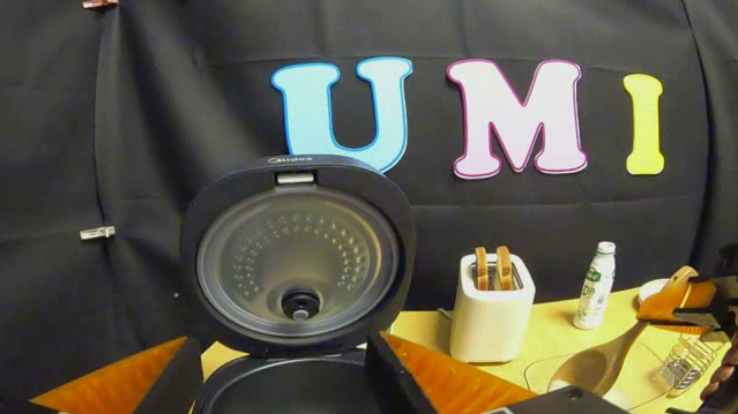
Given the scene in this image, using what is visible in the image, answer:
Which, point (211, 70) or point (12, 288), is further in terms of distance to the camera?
point (211, 70)

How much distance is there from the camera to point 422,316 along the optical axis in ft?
2.738

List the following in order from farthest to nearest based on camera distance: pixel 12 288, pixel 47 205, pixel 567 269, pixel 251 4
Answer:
pixel 567 269
pixel 251 4
pixel 47 205
pixel 12 288

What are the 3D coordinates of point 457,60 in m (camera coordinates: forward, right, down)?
(0.811, 0.230, -0.386)

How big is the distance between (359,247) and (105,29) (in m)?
1.000

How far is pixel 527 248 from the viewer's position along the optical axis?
88.3 cm

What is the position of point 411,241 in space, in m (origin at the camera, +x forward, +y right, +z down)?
(0.375, 0.044, 0.040)

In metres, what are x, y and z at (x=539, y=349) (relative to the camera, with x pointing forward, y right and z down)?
(0.620, 0.347, 0.316)

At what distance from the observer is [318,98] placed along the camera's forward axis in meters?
0.823

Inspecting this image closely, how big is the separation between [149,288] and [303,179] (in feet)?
2.785

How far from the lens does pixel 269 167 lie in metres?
0.308

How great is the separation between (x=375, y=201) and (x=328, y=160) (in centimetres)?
6.1

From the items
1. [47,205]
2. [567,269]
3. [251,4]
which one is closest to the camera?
[47,205]

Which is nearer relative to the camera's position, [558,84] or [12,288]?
[12,288]

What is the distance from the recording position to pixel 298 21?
0.780 metres

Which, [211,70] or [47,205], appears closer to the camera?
[47,205]

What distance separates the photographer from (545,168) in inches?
33.57

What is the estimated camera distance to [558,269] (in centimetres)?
87.4

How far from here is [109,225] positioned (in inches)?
32.23

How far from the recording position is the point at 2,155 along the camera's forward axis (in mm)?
479

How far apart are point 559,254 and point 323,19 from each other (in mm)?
887

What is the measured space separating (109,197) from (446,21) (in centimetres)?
102.1

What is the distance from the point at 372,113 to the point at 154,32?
63.6 cm
